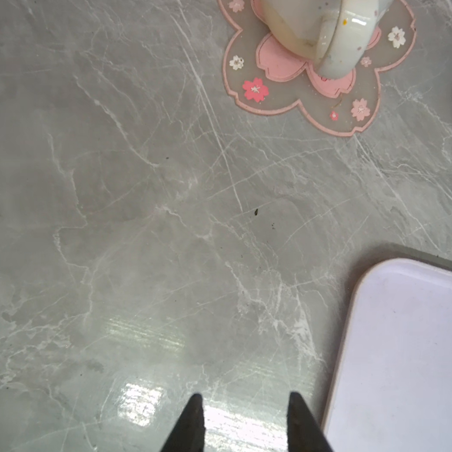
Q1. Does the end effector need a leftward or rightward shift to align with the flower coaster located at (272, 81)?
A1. Right, that's it.

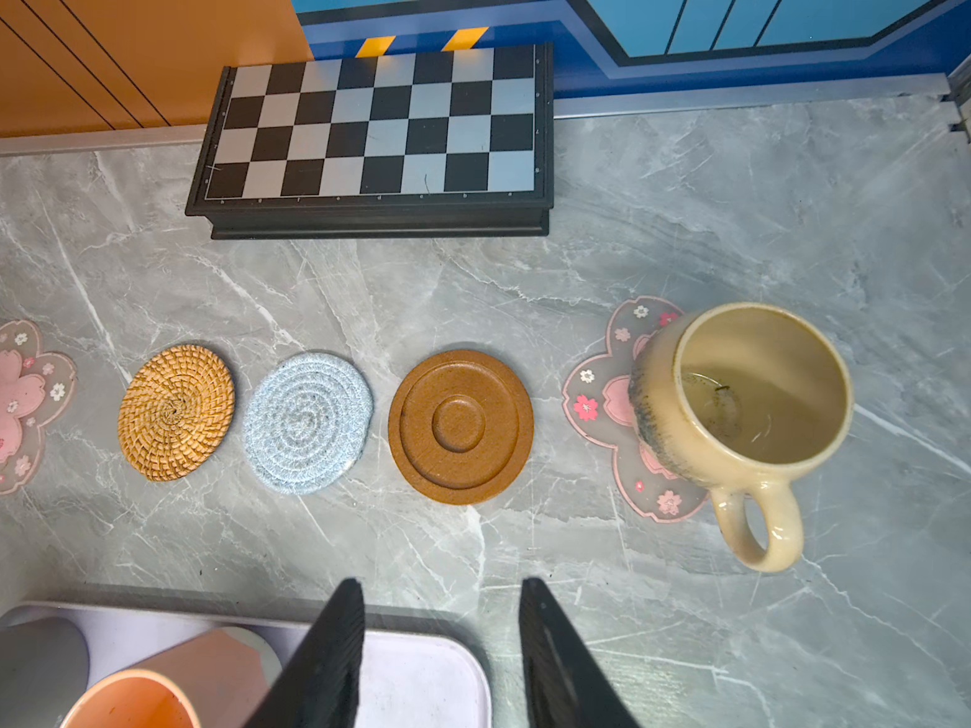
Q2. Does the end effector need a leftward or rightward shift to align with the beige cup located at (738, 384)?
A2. Right, that's it.

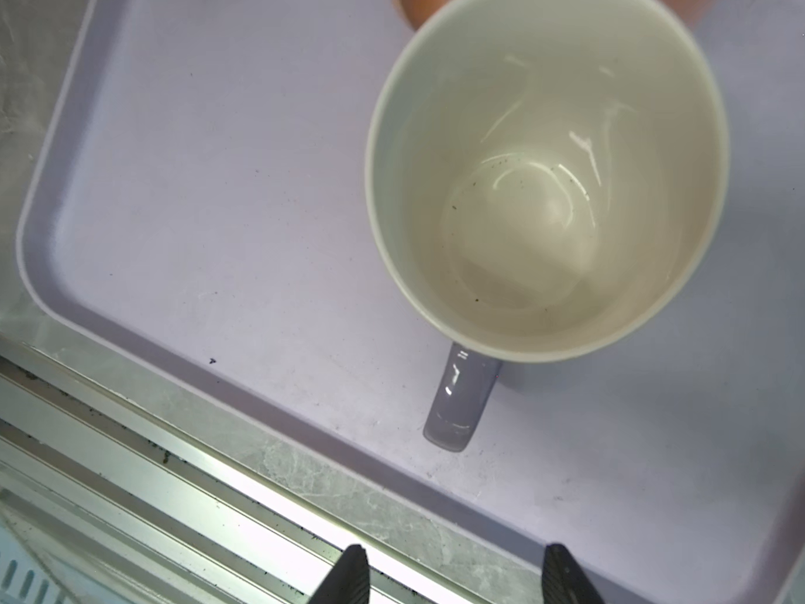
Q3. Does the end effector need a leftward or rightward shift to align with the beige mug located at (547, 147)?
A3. Right, that's it.

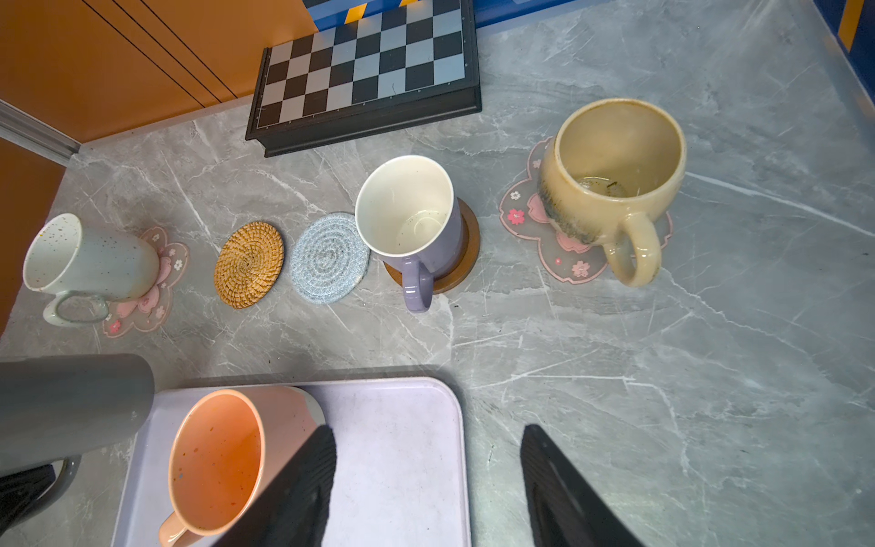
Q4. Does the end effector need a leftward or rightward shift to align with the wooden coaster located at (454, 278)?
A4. Right, that's it.

